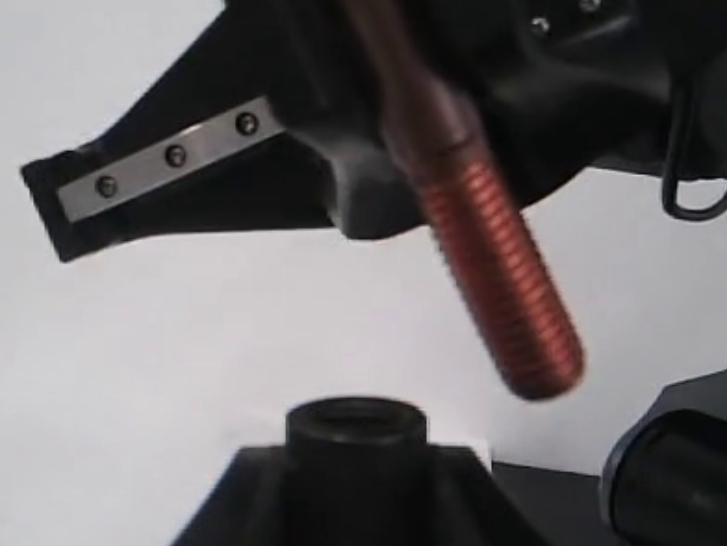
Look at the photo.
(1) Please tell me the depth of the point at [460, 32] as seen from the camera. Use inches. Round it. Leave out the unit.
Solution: 4
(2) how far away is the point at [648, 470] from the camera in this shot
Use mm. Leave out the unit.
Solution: 437
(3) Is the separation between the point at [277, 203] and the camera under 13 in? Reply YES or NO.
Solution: YES.
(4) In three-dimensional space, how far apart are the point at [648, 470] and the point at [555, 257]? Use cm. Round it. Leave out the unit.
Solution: 31
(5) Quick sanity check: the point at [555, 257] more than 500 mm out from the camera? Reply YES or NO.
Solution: YES.
